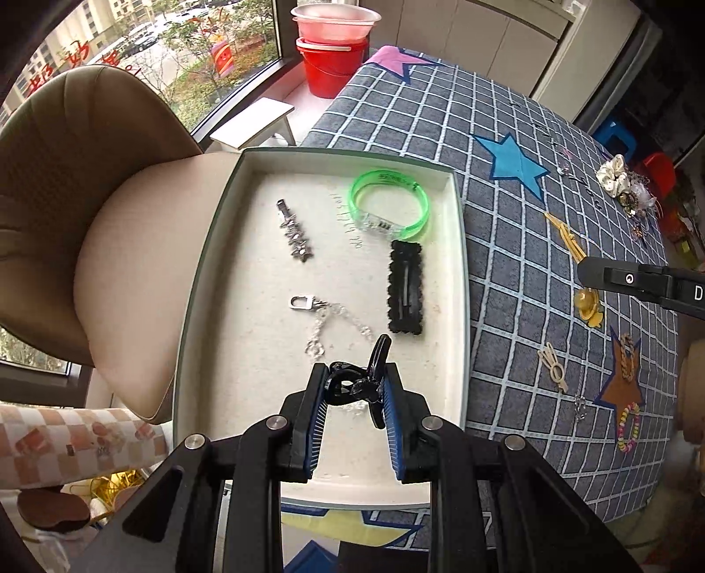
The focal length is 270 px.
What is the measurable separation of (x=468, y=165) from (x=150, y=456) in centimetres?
104.3

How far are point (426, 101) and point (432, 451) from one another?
0.435 metres

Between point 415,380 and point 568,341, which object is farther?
point 568,341

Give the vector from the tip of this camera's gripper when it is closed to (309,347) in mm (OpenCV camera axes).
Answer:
(-36, 2, 78)

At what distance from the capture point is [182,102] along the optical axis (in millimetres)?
650

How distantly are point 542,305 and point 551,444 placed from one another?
14.8 centimetres

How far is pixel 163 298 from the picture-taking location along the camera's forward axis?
0.337 m

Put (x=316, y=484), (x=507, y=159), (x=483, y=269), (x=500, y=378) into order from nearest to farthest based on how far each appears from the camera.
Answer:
(x=316, y=484)
(x=500, y=378)
(x=483, y=269)
(x=507, y=159)

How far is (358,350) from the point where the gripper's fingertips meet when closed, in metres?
0.080

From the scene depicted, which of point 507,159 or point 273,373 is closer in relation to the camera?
point 273,373

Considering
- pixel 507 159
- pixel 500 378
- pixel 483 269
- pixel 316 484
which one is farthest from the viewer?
pixel 507 159

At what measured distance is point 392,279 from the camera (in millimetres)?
224

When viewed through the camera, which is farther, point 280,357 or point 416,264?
point 416,264

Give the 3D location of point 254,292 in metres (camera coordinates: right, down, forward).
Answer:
(-0.086, -0.008, 0.220)

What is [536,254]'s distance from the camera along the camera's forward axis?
25.3 cm

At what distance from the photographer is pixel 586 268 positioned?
0.429 ft

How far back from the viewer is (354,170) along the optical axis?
25.0cm

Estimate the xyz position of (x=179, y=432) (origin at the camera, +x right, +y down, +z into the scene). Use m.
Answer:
(-0.134, 0.100, 0.157)

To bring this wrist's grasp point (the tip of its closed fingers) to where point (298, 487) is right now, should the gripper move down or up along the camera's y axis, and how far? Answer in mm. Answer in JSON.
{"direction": "down", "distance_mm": 110}

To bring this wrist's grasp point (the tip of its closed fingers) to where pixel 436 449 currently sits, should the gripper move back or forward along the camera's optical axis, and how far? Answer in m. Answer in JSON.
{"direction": "back", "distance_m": 0.063}

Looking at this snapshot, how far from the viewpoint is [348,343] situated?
21.2 centimetres

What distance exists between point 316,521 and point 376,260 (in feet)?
0.762

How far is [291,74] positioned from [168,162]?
3.521ft

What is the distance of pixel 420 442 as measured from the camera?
2.81 inches

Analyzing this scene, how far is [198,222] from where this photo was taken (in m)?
0.376

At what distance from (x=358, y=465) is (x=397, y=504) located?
45 mm

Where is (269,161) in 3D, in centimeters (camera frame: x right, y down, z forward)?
(-8.7, -14.2, 24.1)
